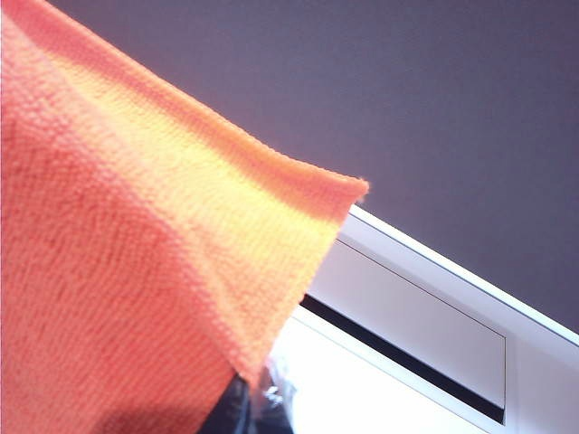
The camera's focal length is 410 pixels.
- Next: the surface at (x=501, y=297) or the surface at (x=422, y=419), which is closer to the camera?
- The surface at (x=422, y=419) sits closer.
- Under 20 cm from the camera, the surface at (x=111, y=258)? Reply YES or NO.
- YES
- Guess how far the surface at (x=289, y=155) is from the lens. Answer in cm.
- The camera is 42.1 cm from the surface at (x=289, y=155).
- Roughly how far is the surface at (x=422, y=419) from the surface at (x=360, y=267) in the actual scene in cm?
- About 14.0 cm.
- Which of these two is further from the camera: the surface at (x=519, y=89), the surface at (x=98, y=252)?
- The surface at (x=519, y=89) is further.
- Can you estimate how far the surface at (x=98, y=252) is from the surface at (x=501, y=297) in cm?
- approx 44.6 cm
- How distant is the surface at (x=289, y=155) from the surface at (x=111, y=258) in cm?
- Around 32.7 cm, point to point.
